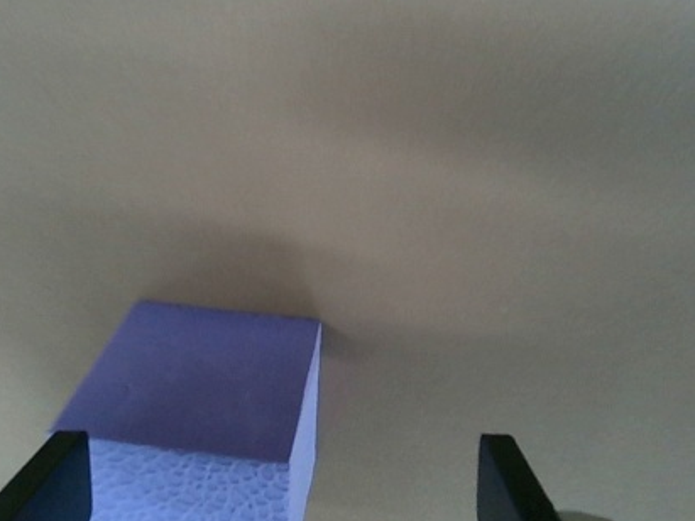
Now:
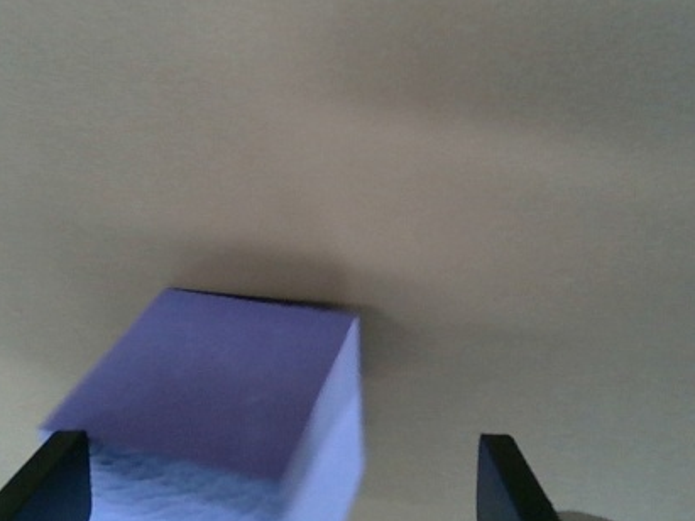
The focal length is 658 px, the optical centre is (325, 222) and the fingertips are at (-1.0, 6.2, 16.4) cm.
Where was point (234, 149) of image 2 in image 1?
[213, 162]
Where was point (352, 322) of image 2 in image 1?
[318, 328]
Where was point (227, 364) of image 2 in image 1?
[215, 367]
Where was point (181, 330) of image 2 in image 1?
[163, 338]
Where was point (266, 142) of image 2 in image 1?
[244, 157]
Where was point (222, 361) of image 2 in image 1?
[209, 364]
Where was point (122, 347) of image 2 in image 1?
[110, 354]
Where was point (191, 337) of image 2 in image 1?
[174, 344]
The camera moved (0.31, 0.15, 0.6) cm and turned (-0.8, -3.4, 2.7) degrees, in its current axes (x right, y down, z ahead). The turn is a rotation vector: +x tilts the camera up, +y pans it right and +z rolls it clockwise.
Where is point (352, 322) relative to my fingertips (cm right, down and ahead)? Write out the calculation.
Match in image 1: (318, 328)
Lens distortion: small
Without the rotation = (318, 328) rotated by (0.8, 3.4, -2.7) degrees = (362, 318)
Disparity in x = 362 - 352 = 10 px
Pixels from centre = 362 - 325 = 37 px
Depth = (focal length * move right - pixels from centre * move ahead) / disparity = (658 * 0.31 - 37 * 0.6) / 10 = (203.98 - 22.2) / 10 = 181.78 / 10 = 18.2 cm
Right of the camera = (x - centre x) * depth / focal length = (352 - 325) * 18.2 / 658 = 0.7 cm
Down from the camera = (y - centre y) * depth / focal length = (322 - 222) * 18.2 / 658 = 2.8 cm
Offset = (right, down, depth) - fingertips = (0.7, 2.8, 18.2) - (-1.0, 6.2, 16.4) = (1.7, -3.4, 1.8) cm
If I closed now, would that point be between the fingertips? no
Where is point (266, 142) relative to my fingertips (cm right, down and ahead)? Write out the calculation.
Match in image 1: (244, 157)
Lens distortion: small
Without the rotation = (244, 157) rotated by (0.8, 3.4, -2.7) degrees = (280, 151)
Disparity in x = 280 - 266 = 14 px
Pixels from centre = 280 - 325 = -45 px
Depth = (focal length * move right - pixels from centre * move ahead) / disparity = (658 * 0.31 - (-45) * 0.6) / 14 = (203.98 - (-27)) / 14 = 230.98 / 14 = 16.5 cm
Right of the camera = (x - centre x) * depth / focal length = (266 - 325) * 16.5 / 658 = -1.5 cm
Down from the camera = (y - centre y) * depth / focal length = (142 - 222) * 16.5 / 658 = -2.0 cm
Offset = (right, down, depth) - fingertips = (-1.5, -2.0, 16.5) - (-1.0, 6.2, 16.4) = (-0.5, -8.2, 0.1) cm
If I closed now, would that point be between the fingertips? no
